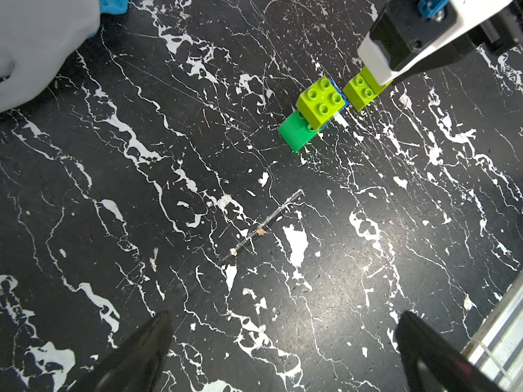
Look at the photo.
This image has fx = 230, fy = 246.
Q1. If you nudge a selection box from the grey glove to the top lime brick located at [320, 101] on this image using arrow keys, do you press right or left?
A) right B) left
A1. A) right

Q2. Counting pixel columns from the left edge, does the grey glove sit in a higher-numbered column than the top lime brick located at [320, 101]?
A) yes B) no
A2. B) no

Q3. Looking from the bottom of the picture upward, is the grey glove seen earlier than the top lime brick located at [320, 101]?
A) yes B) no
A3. B) no

